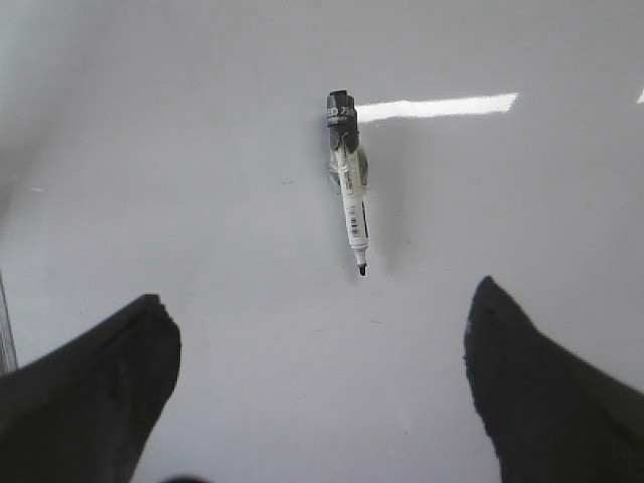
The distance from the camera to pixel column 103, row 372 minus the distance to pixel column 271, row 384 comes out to -32 cm.
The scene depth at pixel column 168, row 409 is 41 cm.
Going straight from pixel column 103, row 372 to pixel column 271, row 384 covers 34 cm.
